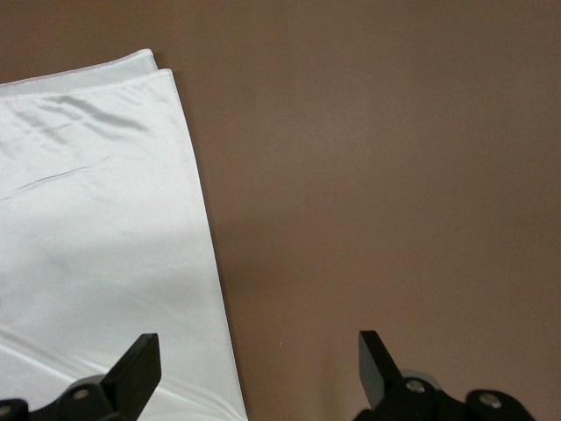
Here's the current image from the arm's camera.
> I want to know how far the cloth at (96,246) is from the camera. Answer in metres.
0.615 metres.
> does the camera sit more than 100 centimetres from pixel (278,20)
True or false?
False.
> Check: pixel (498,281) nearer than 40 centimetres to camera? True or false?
False.
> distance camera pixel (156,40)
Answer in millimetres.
576 millimetres.
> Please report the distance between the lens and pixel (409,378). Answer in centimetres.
10.9 centimetres.
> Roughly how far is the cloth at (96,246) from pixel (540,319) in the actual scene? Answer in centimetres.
86.4 centimetres.
